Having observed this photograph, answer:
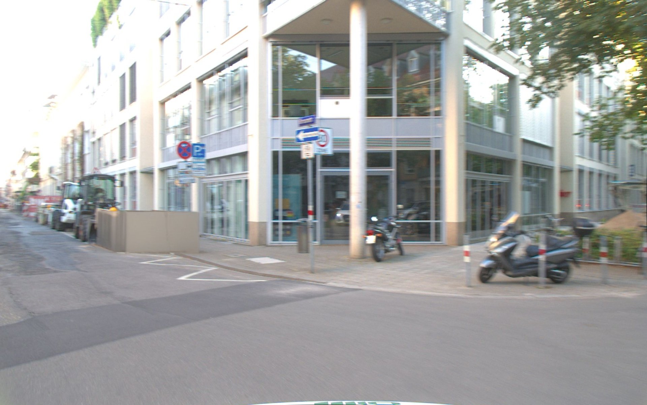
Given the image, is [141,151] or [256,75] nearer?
[256,75]

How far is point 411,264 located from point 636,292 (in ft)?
16.6

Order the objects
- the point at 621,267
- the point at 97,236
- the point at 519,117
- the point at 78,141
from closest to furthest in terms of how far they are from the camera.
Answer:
1. the point at 621,267
2. the point at 97,236
3. the point at 519,117
4. the point at 78,141

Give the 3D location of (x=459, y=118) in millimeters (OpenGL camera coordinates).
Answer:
(4249, 2480, -17702)

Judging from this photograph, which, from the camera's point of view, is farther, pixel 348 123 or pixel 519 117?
pixel 519 117

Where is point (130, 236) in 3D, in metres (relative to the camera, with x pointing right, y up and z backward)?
(-5.97, -1.07, -16.35)

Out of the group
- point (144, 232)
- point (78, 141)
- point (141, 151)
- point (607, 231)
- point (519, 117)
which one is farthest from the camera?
point (78, 141)

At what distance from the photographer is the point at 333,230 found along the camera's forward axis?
18.0m

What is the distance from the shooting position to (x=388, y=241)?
13991 mm

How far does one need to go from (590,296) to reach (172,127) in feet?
71.1

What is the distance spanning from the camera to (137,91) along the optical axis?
32677mm

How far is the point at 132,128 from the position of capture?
35015 mm

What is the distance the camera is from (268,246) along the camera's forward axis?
1799 cm

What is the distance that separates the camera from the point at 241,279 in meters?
11.5

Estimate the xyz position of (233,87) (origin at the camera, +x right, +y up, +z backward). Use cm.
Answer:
(-358, 400, -2048)

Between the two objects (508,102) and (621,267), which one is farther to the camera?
(508,102)

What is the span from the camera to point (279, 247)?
1753cm

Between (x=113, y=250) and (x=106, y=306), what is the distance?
9.48m

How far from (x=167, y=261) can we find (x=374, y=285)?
21.5 ft

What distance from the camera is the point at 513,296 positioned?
968cm

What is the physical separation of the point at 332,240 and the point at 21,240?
14.2 metres

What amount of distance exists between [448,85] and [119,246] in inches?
447

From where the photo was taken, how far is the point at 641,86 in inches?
821
